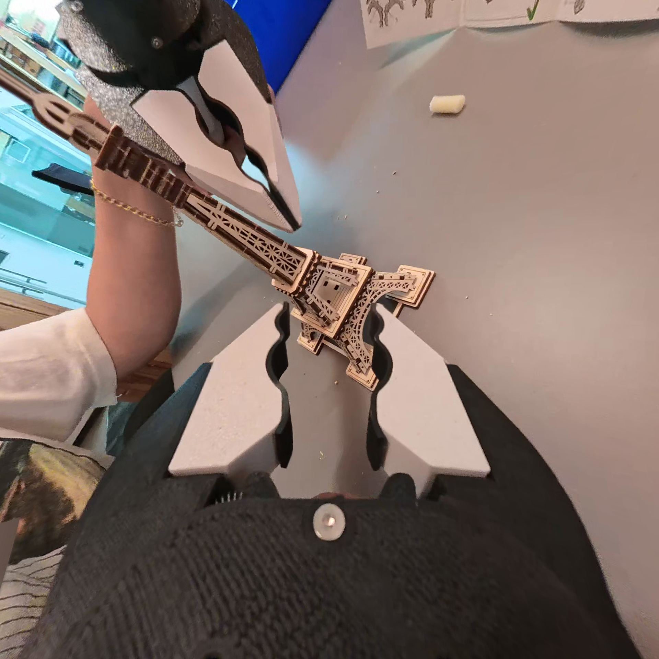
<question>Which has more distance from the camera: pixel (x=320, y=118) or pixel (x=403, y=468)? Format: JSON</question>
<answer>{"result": "pixel (x=320, y=118)"}</answer>
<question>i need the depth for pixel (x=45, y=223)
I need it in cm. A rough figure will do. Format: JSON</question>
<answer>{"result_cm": 413}</answer>
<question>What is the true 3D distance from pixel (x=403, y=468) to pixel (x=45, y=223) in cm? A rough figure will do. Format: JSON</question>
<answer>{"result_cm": 610}</answer>
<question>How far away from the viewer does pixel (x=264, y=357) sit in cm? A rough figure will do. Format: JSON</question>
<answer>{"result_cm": 9}</answer>
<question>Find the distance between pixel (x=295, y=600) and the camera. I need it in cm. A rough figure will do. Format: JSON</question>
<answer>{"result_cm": 4}</answer>
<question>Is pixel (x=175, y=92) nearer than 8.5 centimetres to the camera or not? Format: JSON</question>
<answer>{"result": false}</answer>
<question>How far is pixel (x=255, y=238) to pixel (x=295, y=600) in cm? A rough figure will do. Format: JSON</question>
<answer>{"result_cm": 12}</answer>
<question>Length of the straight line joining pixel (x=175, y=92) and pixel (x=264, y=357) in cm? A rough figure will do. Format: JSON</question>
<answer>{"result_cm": 16}</answer>
